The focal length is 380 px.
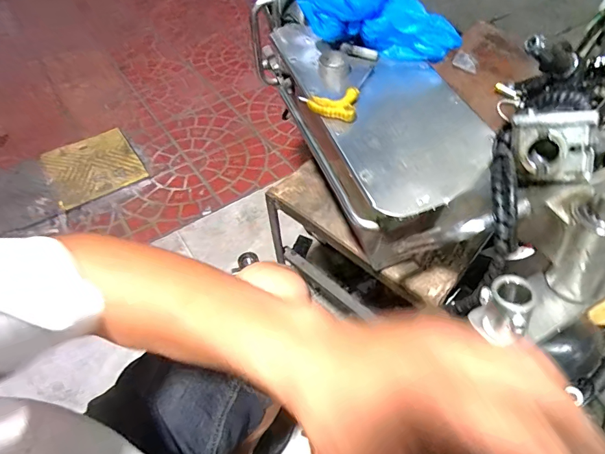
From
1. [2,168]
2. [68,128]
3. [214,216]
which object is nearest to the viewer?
[214,216]

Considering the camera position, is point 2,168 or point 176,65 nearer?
point 2,168

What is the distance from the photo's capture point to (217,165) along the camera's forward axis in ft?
4.11

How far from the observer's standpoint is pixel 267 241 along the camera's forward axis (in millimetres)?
1075

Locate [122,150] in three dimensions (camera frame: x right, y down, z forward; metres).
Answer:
(-0.559, -0.242, 1.273)

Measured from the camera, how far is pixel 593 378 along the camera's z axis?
0.78m

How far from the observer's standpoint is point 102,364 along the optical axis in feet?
3.01

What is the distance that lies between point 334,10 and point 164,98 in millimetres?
1066

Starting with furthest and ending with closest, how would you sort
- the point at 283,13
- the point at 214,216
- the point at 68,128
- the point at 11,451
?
1. the point at 68,128
2. the point at 214,216
3. the point at 283,13
4. the point at 11,451

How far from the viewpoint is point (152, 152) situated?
1315 mm

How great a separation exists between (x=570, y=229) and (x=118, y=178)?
1.22m

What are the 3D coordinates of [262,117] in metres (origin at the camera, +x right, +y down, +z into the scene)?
(-0.140, -0.397, 1.414)

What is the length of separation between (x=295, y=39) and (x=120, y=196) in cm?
77.7

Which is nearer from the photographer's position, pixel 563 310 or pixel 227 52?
pixel 563 310

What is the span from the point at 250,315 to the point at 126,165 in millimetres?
1133

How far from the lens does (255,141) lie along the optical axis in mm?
1306

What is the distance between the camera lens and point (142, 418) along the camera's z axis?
57.2cm

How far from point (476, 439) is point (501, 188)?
227mm

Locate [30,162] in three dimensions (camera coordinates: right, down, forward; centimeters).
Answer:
(-82.1, -19.8, 126.5)

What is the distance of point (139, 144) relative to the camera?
1.33 m

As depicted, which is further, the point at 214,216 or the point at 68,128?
the point at 68,128

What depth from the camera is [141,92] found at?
1.64m

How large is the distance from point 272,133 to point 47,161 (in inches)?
27.99
